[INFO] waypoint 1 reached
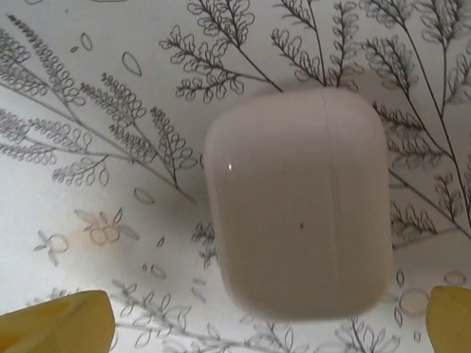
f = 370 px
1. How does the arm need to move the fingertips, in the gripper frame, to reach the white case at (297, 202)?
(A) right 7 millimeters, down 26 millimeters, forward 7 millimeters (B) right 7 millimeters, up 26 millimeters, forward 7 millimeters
B
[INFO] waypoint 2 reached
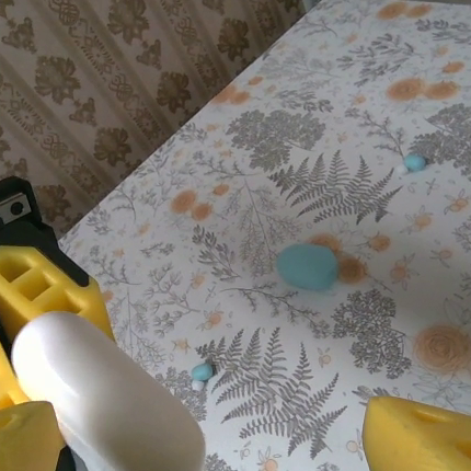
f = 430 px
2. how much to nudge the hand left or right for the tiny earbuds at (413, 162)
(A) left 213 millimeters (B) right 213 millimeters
B
